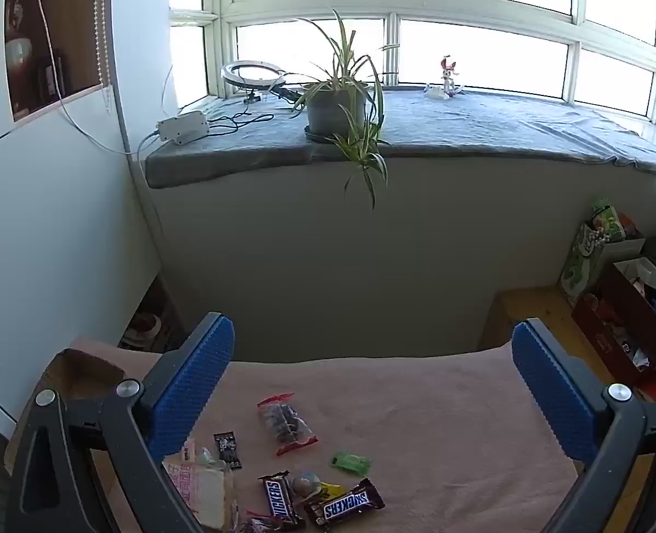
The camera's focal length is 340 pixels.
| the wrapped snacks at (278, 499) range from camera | 310 mm |
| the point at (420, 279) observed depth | 865 mm |
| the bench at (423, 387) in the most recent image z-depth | 429 mm |
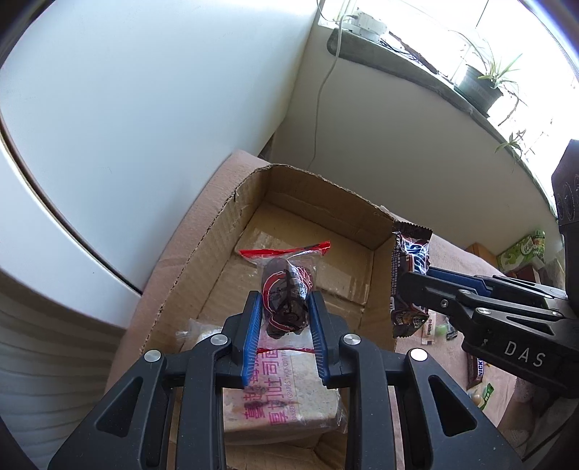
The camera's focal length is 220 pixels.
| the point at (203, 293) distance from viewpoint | 184 mm |
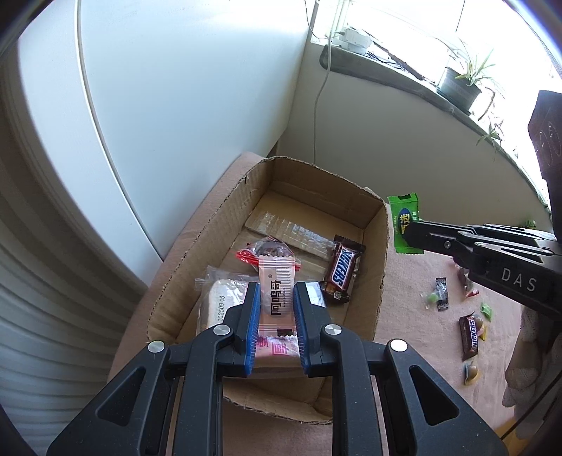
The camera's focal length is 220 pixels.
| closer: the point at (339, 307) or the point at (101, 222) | the point at (101, 222) |
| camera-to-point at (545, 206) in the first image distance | 733 mm |
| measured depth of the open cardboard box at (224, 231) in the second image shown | 193 mm |
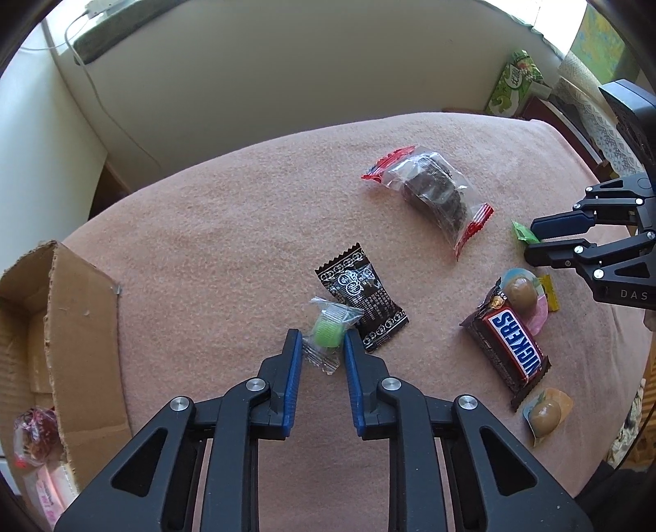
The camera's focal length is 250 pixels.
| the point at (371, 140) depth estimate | 180 mm |
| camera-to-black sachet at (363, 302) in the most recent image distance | 123 mm |
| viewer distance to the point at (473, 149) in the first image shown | 652 mm |
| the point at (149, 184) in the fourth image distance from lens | 513 mm |
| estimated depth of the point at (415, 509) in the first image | 297 mm |
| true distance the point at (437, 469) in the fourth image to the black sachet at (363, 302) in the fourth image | 88 mm |
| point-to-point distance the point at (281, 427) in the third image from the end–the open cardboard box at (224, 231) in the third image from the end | 165 mm |
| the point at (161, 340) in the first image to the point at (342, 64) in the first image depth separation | 291 mm |
